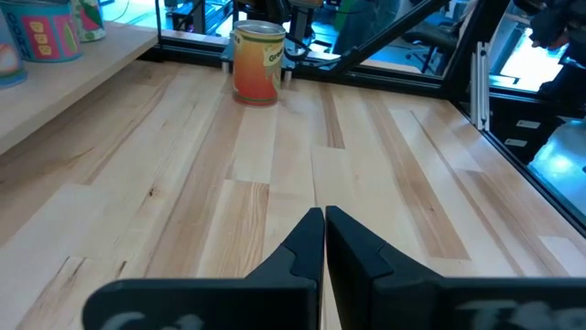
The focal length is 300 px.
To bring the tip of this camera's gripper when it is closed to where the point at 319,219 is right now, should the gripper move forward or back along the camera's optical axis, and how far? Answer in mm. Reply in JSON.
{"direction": "back", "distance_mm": 17}

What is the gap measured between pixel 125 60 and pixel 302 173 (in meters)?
0.280

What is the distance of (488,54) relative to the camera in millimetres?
490

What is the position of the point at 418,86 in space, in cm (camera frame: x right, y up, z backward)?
(22.6, 14.9, -54.2)

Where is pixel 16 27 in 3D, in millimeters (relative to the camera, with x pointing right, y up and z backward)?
(-289, 146, -306)

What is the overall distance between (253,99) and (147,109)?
0.442ft

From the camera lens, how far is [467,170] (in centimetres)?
36.9

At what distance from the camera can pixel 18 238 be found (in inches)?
8.11

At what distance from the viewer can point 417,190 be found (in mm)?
320

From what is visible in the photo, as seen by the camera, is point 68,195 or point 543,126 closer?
point 68,195

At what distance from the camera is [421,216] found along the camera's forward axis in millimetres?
287

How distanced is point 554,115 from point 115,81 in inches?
30.42

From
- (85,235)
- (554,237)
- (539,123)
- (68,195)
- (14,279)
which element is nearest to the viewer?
(14,279)

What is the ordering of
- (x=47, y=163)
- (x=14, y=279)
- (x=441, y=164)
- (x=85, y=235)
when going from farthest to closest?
(x=441, y=164)
(x=47, y=163)
(x=85, y=235)
(x=14, y=279)

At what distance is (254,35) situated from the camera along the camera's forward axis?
360 mm

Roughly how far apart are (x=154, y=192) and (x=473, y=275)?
0.279 meters

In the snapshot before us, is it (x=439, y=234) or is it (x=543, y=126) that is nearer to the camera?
(x=439, y=234)

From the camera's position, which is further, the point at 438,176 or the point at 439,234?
the point at 438,176

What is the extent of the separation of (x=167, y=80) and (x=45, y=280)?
0.330 metres

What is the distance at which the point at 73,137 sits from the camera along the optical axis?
30.5 centimetres

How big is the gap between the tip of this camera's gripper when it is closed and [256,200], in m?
0.169

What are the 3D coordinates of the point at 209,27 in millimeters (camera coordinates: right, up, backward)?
(-534, 869, -1819)

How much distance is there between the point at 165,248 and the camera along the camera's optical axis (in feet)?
0.714

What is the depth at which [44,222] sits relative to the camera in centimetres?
22.0

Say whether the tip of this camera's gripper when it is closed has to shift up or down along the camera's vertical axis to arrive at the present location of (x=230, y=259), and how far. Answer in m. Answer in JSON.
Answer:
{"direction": "down", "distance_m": 0.049}

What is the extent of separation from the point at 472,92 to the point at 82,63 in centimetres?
56.5

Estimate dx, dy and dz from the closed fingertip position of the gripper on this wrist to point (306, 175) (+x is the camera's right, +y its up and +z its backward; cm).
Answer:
(0.1, 1.1, -20.3)
